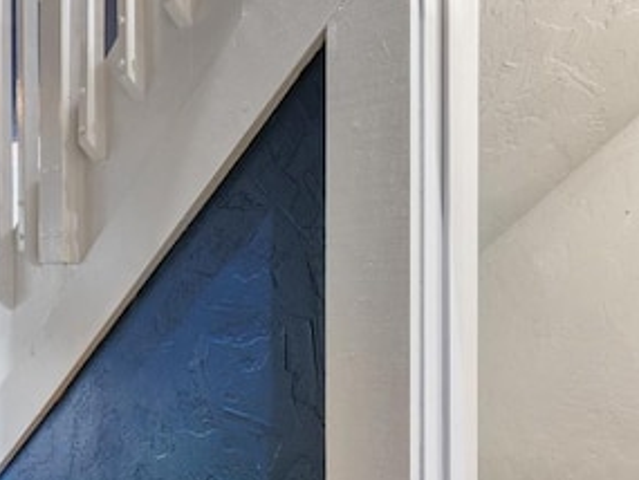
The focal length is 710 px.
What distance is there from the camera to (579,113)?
160 cm

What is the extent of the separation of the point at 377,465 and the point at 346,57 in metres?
0.44

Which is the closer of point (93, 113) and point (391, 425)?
point (391, 425)

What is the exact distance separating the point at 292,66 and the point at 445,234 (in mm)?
291

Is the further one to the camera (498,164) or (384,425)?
(498,164)

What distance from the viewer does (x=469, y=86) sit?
755mm

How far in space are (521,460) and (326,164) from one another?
137 centimetres

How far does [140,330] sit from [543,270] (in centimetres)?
114

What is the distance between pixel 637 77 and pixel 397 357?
1168 mm

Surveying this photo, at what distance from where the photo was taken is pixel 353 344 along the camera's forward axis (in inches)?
30.1

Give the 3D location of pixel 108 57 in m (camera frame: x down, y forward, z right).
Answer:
(-0.29, 1.21, -0.33)

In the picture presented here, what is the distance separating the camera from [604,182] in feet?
5.71

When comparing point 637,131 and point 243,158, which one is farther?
point 637,131

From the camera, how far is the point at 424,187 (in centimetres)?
72

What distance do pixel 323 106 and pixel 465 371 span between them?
13.5 inches

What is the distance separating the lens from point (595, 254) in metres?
1.75

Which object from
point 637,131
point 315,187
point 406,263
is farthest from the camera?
point 637,131

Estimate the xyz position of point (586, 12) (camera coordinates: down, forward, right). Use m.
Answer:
(-0.43, 1.35, 0.51)

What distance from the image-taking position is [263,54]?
909 millimetres

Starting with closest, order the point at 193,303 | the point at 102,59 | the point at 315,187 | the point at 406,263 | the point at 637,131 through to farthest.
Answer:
1. the point at 406,263
2. the point at 315,187
3. the point at 193,303
4. the point at 102,59
5. the point at 637,131

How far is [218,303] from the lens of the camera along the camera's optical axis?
0.98 metres

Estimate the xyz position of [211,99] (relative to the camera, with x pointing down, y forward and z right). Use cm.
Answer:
(-18, 98, -14)

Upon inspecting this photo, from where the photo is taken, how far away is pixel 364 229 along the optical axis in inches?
29.8
